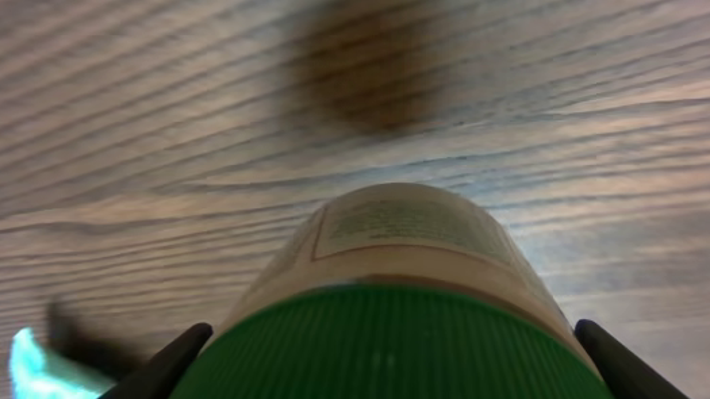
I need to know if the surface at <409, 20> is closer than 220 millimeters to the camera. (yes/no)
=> yes
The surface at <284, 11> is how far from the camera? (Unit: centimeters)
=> 14.6 centimeters
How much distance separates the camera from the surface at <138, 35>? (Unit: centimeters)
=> 15.5 centimeters
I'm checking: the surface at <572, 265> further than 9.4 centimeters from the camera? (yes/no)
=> yes
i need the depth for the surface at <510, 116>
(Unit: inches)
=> 6.2 inches
